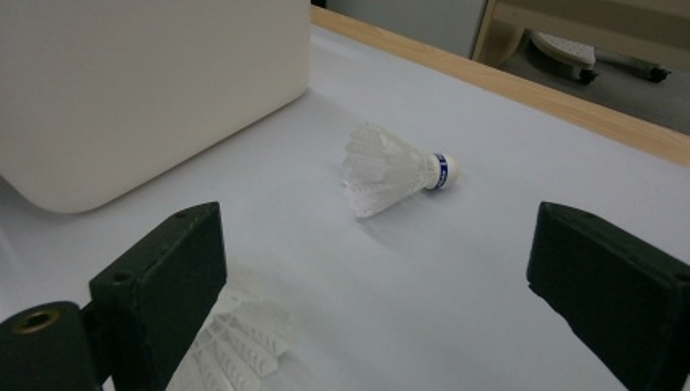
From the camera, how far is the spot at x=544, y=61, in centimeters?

It's about 175.2 centimeters away.

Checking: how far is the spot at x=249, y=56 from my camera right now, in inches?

Estimated at 10.4 inches.

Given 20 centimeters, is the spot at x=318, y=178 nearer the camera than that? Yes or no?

No

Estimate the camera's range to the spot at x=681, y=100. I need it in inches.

About 60.0 inches.

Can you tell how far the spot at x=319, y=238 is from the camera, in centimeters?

About 23.1 centimeters from the camera.

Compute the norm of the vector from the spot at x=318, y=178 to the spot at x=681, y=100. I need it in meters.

Straight line: 1.979 meters.

